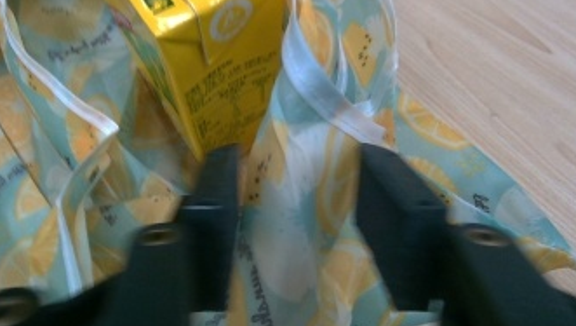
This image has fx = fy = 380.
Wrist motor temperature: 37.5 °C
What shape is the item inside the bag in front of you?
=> A rectangular box
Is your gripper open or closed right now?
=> Open
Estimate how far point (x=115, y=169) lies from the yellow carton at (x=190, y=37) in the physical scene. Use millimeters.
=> about 99 mm
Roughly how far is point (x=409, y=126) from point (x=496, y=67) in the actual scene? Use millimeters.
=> about 77 mm
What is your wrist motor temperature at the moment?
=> 37.5 °C
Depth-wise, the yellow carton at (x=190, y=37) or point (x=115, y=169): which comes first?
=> the yellow carton at (x=190, y=37)
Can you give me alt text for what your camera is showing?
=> Black gripper fingers in front of a fruit-patterned bag with a yellow carton inside, on a light wooden surface.
